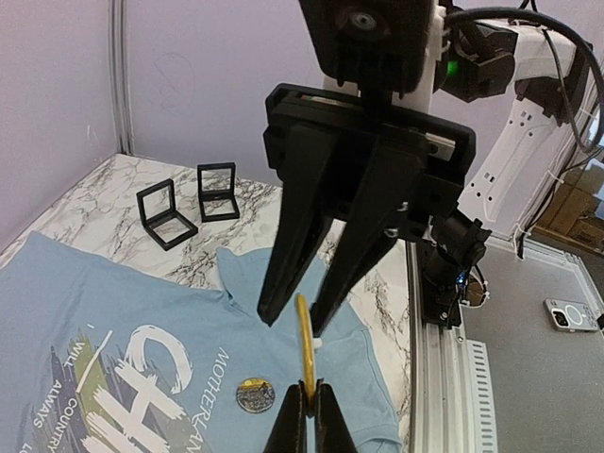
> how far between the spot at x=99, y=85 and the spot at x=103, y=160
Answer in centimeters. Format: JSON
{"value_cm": 18.4}
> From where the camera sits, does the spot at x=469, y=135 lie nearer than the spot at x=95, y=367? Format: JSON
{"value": true}
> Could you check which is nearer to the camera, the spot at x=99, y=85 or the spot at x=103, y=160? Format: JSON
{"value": "spot at x=99, y=85"}
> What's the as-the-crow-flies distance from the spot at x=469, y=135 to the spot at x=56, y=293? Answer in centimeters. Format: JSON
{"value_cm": 52.4}
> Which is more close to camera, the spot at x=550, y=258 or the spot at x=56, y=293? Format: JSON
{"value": "spot at x=56, y=293"}
